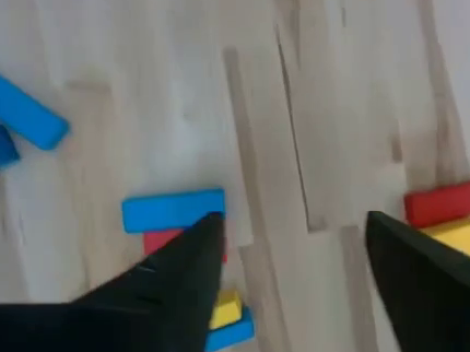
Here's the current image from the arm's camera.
> If the gripper was sweeping rightward in the camera view to line up with the blue rectangular block @ (x=167, y=211) and stopped now, which describes its error, stopped short or overshot?
Overshot.
> Seen from the wrist camera, if the arm fetches the blue rectangular block @ (x=167, y=211) and brings it back to the gripper's starting point, is the trip out a move to the left?
Yes.
> If a scanner bar swept this photo starting at its right side, which would it pass over later, the red block @ (x=442, y=204) or the yellow block @ (x=228, y=304)?
The yellow block.
> When the red block @ (x=442, y=204) is pulled away from the yellow block @ (x=228, y=304), which side of the red block @ (x=442, y=204) goes last, left or right?
Left.
